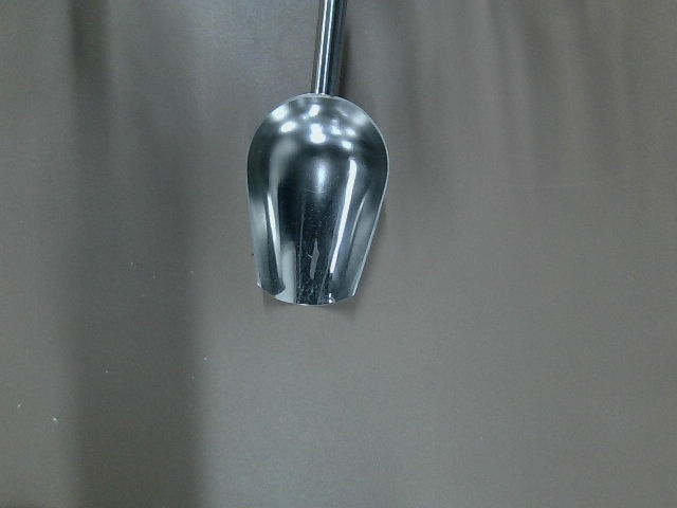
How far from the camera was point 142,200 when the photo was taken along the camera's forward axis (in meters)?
0.356

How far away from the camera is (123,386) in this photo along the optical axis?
0.352 m

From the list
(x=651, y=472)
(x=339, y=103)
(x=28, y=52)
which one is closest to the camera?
(x=339, y=103)

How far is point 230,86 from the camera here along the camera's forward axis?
364 millimetres

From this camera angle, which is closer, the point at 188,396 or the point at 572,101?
the point at 188,396

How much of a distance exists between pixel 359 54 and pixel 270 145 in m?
0.111

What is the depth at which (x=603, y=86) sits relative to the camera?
390mm

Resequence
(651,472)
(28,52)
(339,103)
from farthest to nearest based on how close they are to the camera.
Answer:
(651,472) → (28,52) → (339,103)

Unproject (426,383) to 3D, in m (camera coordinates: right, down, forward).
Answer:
(0.066, 0.100, 0.372)

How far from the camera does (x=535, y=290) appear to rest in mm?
381

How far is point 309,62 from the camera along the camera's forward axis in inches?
14.57

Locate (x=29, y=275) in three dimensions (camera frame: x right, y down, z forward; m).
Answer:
(-0.221, 0.017, 0.348)

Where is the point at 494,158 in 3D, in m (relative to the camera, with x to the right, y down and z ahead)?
(0.120, -0.073, 0.381)

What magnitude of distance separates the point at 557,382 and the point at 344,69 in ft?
0.961

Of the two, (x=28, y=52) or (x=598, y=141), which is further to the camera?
(x=598, y=141)

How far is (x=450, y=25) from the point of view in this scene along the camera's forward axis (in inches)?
14.97

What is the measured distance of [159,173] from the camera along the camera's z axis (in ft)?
1.174

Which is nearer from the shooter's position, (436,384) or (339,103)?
(339,103)

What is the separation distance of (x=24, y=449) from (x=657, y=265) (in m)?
0.497

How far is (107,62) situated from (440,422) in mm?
364

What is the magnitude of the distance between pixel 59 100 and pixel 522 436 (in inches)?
16.79

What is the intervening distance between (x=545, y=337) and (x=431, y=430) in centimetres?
11.4

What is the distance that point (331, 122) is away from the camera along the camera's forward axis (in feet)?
1.066
